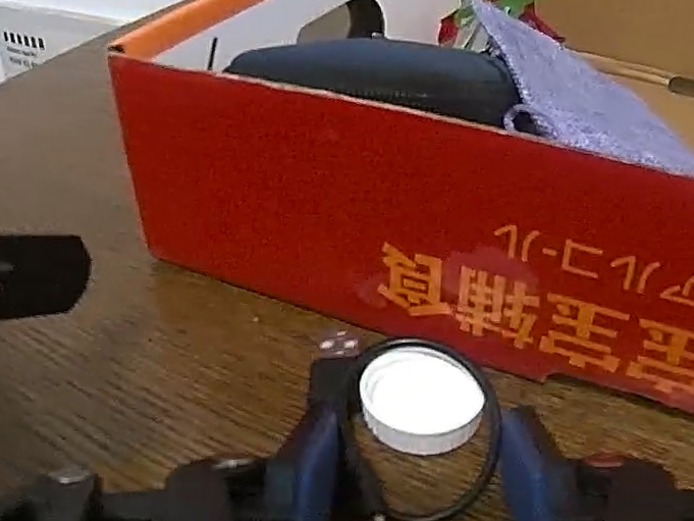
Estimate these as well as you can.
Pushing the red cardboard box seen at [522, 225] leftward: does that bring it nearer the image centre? yes
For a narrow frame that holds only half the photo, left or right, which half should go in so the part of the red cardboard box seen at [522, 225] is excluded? left
